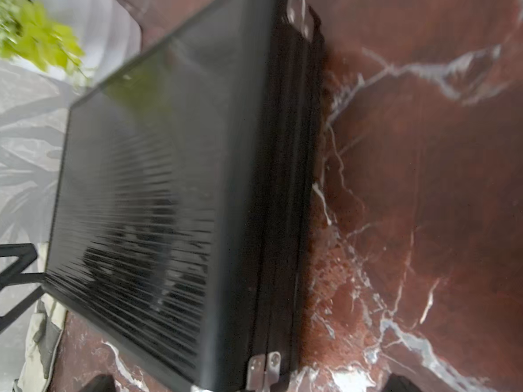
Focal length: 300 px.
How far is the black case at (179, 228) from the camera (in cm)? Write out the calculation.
Actual size ≈ 19.0 cm
Edge pixels: (164, 384), (201, 11)
Size in pixels = sqrt((201 - 164)^2 + (384 - 11)^2) = 375 px
Depth = focal length * actual size / size in pixels = 300 * 19.0 / 375 = 15.2 cm
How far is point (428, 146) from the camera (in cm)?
14.1
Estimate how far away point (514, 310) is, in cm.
11.4
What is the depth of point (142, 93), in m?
0.211
